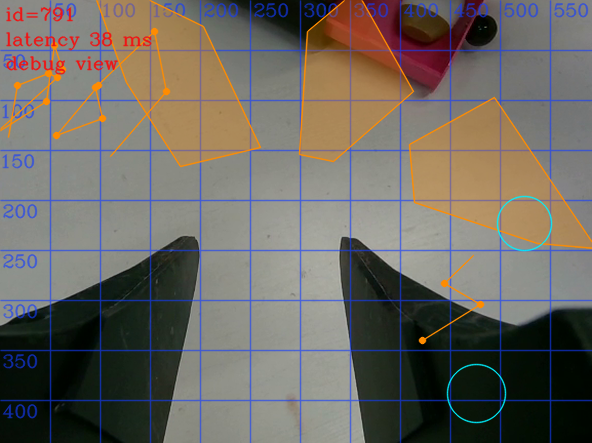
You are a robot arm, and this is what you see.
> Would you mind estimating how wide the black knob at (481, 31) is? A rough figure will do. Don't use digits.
three centimetres
